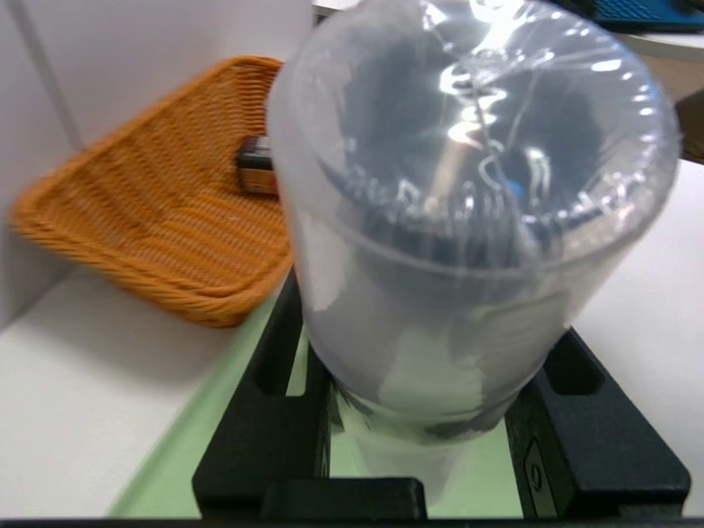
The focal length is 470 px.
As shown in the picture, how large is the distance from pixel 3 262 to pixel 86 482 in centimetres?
16.7

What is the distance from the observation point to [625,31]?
0.781 metres

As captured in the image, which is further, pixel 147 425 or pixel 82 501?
pixel 147 425

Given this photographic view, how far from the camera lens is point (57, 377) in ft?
1.122

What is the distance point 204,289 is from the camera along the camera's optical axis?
28.8 centimetres

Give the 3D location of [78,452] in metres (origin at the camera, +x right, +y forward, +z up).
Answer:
(-0.176, 0.307, -0.122)

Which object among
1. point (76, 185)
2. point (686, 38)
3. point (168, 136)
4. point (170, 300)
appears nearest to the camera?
point (170, 300)

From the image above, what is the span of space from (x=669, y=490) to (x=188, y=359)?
32.6cm

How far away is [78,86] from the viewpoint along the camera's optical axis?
1.151 feet

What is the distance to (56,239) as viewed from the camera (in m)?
0.309

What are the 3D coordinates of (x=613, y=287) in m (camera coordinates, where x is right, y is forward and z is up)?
(0.236, 0.417, -0.021)

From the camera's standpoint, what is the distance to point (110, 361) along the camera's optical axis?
1.154ft

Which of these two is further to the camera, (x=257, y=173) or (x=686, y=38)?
(x=686, y=38)

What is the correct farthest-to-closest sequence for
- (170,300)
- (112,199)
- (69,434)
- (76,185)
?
(112,199), (76,185), (69,434), (170,300)

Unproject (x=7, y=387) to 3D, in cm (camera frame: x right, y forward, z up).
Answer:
(-24.1, 33.6, -8.7)

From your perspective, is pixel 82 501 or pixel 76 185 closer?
pixel 82 501

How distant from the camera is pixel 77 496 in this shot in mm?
290

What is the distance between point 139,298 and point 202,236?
7.5 centimetres

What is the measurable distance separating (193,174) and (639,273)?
43.3 cm

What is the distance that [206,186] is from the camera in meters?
0.472

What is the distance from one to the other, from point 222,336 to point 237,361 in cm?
3.0

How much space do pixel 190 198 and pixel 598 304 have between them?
15.24 inches

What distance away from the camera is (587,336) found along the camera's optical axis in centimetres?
38.2
